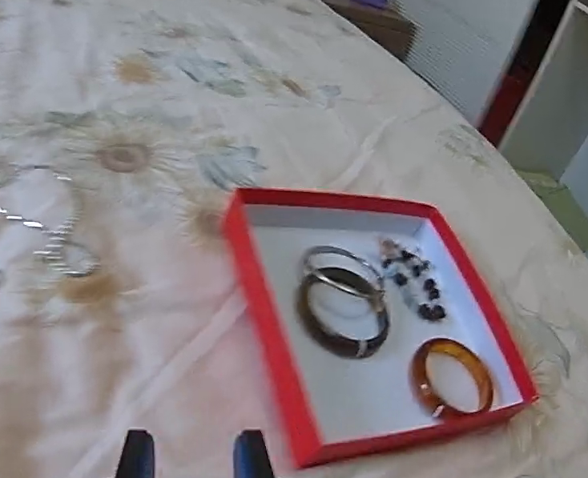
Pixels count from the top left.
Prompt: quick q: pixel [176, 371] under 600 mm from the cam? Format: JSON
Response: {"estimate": true}

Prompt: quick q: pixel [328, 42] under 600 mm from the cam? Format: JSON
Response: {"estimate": false}

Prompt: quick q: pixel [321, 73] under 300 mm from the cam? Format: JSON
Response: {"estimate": false}

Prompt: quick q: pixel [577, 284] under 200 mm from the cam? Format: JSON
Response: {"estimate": false}

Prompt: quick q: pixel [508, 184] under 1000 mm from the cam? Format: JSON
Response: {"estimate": true}

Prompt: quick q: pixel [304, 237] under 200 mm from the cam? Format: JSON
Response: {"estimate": false}

